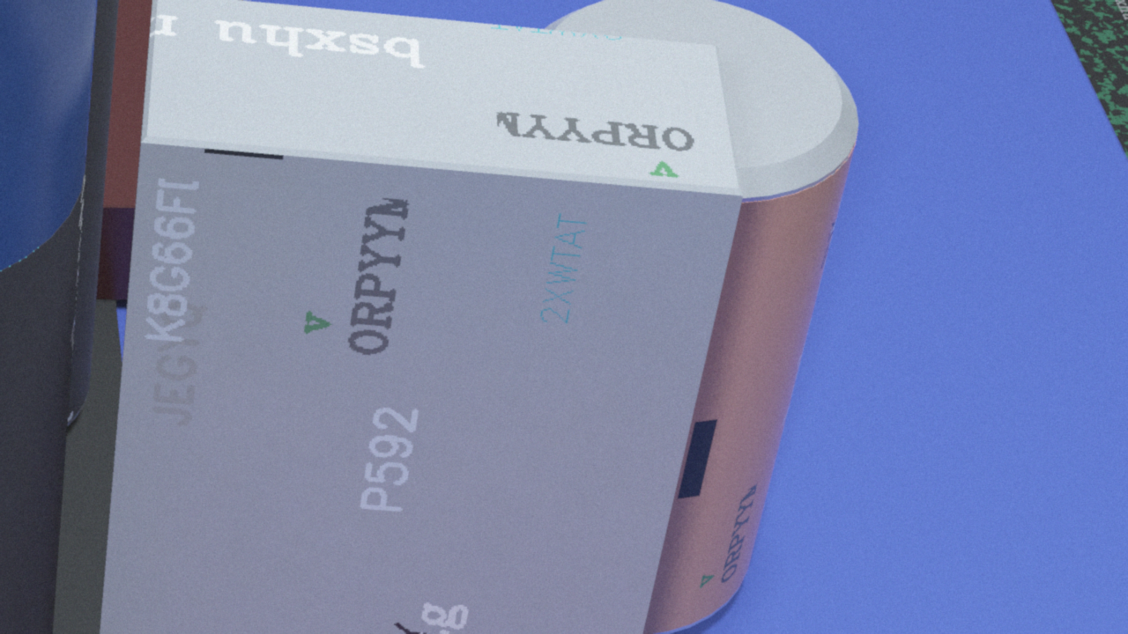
### Find the depth of the point at column 1100, row 23. In inches, please.
~84.0 in

### please estimate depth for the point at column 693, row 429
In inches, please.
~24.8 in

### Less than 32 in from the camera: is that where the point at column 162, row 464 is? Reply YES or NO.
YES

